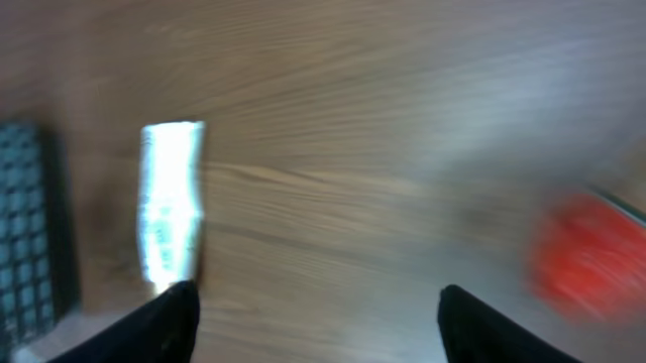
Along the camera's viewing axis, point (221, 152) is 38 centimeters out.
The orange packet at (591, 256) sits 22 centimeters from the camera.
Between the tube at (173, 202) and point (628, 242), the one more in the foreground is point (628, 242).
